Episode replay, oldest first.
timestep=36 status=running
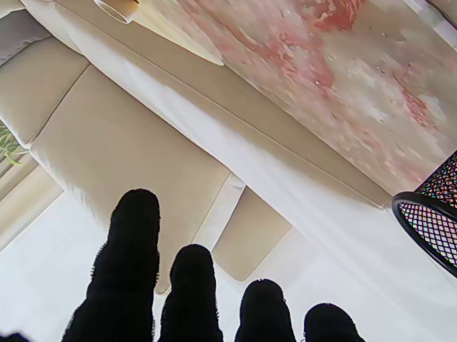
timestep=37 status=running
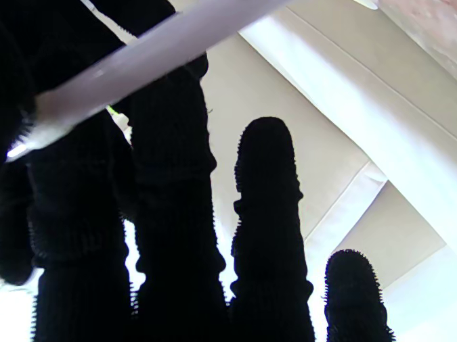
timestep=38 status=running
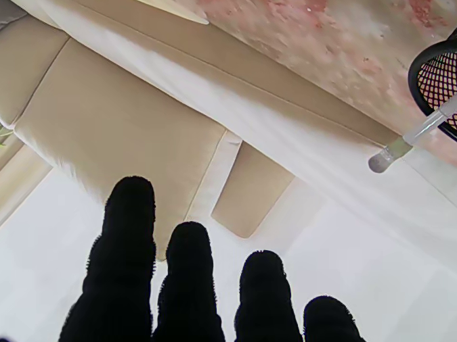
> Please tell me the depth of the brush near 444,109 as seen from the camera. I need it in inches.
~8.5 inches
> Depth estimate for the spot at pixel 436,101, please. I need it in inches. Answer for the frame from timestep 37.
~19.1 inches
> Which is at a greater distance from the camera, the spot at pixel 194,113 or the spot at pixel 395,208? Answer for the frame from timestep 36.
The spot at pixel 194,113
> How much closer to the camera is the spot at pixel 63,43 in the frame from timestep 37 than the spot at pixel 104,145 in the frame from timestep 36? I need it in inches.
20.4 inches
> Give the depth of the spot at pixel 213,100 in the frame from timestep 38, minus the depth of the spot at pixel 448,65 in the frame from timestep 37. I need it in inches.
4.1 inches
